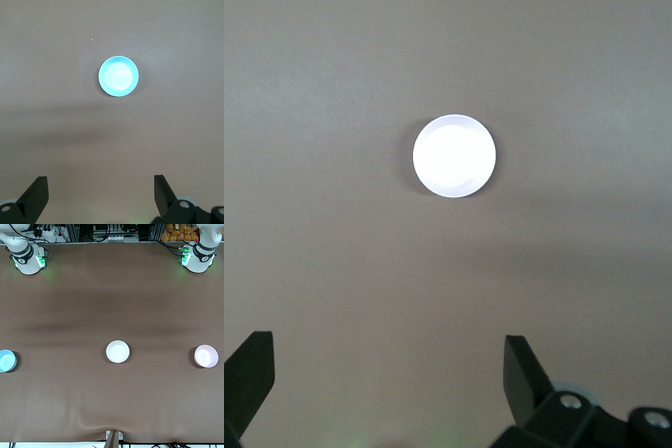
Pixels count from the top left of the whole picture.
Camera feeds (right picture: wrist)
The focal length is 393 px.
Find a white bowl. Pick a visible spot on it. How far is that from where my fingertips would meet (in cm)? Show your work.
Where the fingertips would meet: at (389, 357), depth ≈ 16.4 cm
White bowl: at (453, 155), depth ≈ 60.9 cm
Ahead = object depth − fingertip depth = 60.9 − 16.4 = 44.5 cm
Right of the fingertips ≈ 7.2 cm
Down from the fingertips ≈ -14.5 cm
Total distance = √(ahead² + right² + down²) = √(44.5² + 7.2² + (-14.5)²) = 47.4 cm
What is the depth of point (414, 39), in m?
0.585
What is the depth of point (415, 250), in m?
0.634
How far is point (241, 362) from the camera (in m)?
0.127
